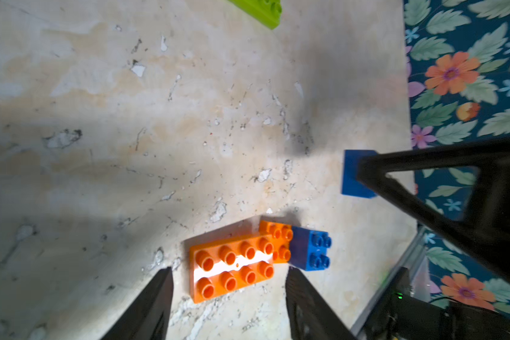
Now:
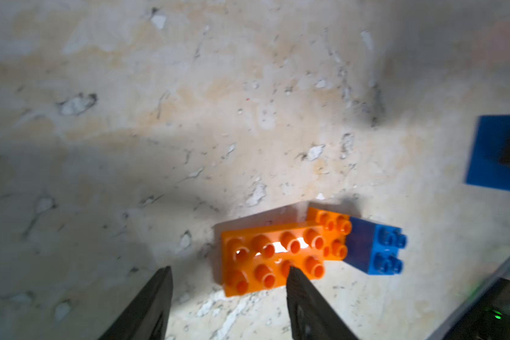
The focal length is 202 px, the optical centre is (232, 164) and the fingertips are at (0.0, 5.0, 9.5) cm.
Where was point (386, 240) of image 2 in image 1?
[317, 242]
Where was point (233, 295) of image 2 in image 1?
[200, 302]
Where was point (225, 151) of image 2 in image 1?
[192, 177]
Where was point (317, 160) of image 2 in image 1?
[266, 181]
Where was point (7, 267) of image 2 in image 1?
out of view
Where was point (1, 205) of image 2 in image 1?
out of view
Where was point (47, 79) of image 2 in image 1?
[36, 117]
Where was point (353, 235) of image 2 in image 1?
[295, 240]
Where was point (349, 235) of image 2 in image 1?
[291, 241]
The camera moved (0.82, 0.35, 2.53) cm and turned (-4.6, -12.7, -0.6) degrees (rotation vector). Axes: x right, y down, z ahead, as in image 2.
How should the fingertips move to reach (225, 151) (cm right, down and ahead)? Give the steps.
Same point in image 1: (192, 177)
Lens distortion: small, but non-square pixels can throw off triangulation
Depth by eye ~ 11.6 cm
Right of the camera = (x - centre x) * depth / focal length = (225 - 232) * 11.6 / 202 = -0.4 cm
Down from the camera = (y - centre y) * depth / focal length = (151 - 164) * 11.6 / 202 = -0.7 cm
Offset = (right, down, depth) - fingertips = (-0.4, -0.7, 11.6) - (0.0, 5.0, 9.5) = (-0.4, -5.7, 2.1) cm
Between the fingers? no
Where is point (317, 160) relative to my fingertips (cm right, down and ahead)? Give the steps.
Same point in image 1: (266, 181)
Lens distortion: small
With the camera's turn undone = (266, 181) rotated by (4.6, 12.7, 0.6) degrees = (314, 166)
Parallax in y = 166 - 160 = 6 px, too small to triangulate
Depth by eye ~ 14.7 cm
Right of the camera = (x - centre x) * depth / focal length = (317 - 232) * 14.7 / 202 = 6.2 cm
Down from the camera = (y - centre y) * depth / focal length = (160 - 164) * 14.7 / 202 = -0.3 cm
Offset = (right, down, depth) - fingertips = (6.2, -0.3, 14.7) - (0.0, 5.0, 9.5) = (6.2, -5.3, 5.2) cm
Between the fingers? no
